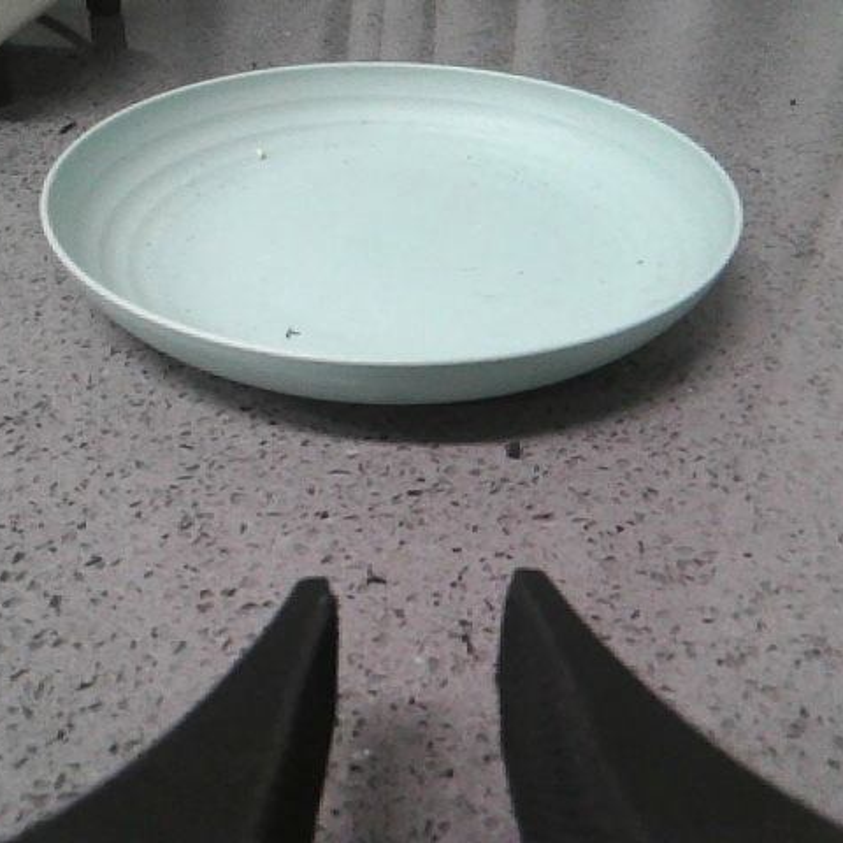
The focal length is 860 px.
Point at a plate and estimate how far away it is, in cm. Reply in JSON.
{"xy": [376, 232], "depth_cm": 27.9}
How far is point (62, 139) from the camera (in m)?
0.339
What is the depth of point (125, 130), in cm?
28.5
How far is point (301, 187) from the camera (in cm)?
30.4
